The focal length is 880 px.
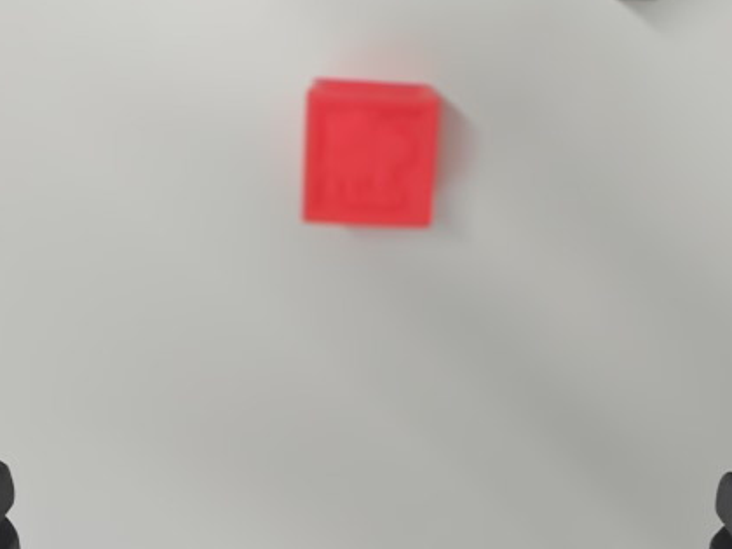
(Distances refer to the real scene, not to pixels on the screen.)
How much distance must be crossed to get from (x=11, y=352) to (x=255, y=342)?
11.9cm

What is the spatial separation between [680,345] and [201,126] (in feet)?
0.82

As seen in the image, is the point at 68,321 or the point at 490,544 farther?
the point at 490,544

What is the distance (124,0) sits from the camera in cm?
38.7

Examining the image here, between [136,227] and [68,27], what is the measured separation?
9.3cm

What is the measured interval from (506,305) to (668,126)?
111 mm

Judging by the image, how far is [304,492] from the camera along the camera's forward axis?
0.46 m

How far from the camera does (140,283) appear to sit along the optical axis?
42.5cm

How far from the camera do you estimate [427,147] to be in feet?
1.15

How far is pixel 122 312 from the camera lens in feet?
1.41

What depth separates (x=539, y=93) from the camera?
15.55 inches

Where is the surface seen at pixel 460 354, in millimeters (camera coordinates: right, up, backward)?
(47, -39, -433)

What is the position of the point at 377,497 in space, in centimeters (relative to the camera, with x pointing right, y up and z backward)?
(0.6, -11.5, -45.7)

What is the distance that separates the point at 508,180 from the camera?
1.334ft

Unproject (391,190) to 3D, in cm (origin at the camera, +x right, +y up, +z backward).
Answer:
(1.0, 3.4, -35.4)

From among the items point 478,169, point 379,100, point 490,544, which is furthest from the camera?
point 490,544

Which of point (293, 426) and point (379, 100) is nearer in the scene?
point (379, 100)

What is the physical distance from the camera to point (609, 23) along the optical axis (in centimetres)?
38.6

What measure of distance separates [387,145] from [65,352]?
0.652 feet

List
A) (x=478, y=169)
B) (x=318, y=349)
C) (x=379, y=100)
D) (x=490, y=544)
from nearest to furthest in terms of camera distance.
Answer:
1. (x=379, y=100)
2. (x=478, y=169)
3. (x=318, y=349)
4. (x=490, y=544)

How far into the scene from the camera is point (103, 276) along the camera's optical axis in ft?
1.39

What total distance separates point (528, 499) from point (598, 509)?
0.120ft
